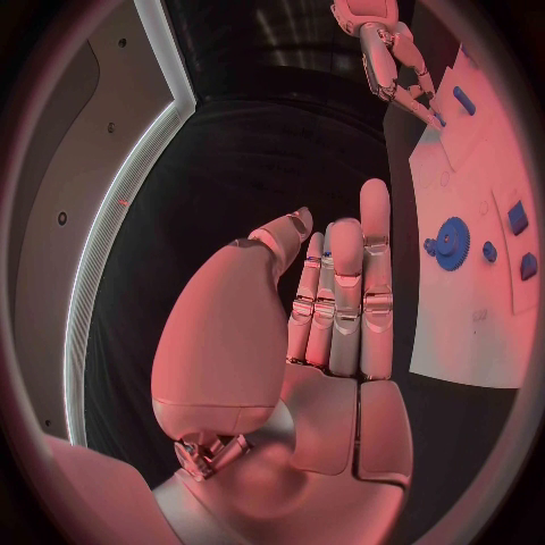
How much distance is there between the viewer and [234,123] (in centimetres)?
89.3

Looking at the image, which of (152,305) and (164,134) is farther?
(164,134)

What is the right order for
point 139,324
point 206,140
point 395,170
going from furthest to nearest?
point 206,140, point 139,324, point 395,170

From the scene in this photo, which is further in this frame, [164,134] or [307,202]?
[164,134]

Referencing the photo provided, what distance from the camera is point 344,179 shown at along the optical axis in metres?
0.687

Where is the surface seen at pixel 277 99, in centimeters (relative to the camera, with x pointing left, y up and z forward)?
(-2.2, 109.7, 92.5)

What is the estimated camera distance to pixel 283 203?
684mm

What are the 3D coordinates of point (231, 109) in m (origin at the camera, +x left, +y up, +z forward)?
(0.351, 1.057, 0.952)

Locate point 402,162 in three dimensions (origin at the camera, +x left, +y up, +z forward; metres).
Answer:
(-0.365, 0.255, 0.311)

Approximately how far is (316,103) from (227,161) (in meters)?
0.777

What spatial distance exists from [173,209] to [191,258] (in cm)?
32.7

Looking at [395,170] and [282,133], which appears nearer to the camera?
[395,170]

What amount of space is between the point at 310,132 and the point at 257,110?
453 millimetres

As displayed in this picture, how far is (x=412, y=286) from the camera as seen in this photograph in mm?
224

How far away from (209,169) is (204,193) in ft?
0.496

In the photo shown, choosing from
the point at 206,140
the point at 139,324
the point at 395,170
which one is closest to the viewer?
the point at 395,170

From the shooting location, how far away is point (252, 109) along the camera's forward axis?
0.915 meters

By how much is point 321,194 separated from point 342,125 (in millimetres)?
564

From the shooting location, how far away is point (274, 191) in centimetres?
70.7

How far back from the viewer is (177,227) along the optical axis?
73.5 cm

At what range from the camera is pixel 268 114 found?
88.0 cm

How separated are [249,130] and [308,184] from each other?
1.806ft

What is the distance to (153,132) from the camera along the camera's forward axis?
33.32 inches
